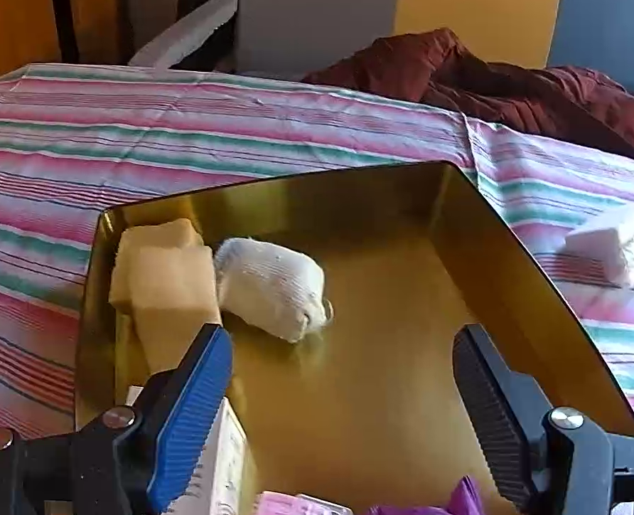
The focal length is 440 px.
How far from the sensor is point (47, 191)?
1.233ft

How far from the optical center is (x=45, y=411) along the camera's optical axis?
9.08 inches

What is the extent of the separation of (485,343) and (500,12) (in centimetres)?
97.7

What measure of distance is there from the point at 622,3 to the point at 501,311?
977 mm

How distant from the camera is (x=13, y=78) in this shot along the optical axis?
1.829 feet

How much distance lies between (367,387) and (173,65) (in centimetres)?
66.2

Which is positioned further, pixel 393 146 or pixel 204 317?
pixel 393 146

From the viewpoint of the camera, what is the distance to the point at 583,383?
22.1 cm

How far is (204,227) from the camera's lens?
1.051 ft

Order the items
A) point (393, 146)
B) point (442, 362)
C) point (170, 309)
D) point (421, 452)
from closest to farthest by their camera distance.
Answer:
point (170, 309) < point (421, 452) < point (442, 362) < point (393, 146)

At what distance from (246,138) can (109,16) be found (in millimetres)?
1035

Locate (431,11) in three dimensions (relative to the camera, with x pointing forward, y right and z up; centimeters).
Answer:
(84.0, 25.3, 54.6)

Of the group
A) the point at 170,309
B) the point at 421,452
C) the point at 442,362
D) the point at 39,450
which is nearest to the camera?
the point at 39,450

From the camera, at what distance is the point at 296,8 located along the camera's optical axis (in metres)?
0.896

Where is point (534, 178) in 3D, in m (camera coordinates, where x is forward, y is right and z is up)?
(0.416, 0.229, 0.079)

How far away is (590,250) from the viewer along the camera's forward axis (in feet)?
1.052

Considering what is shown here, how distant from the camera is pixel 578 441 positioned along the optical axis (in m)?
0.066

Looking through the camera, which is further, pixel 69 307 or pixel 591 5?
pixel 591 5

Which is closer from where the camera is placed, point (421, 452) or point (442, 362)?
point (421, 452)

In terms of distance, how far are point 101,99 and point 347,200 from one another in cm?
38.5

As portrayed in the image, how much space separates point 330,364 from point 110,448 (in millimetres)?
207

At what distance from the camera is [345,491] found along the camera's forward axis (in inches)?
8.43

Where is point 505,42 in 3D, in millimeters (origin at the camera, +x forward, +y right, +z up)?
(845, 430, 485)
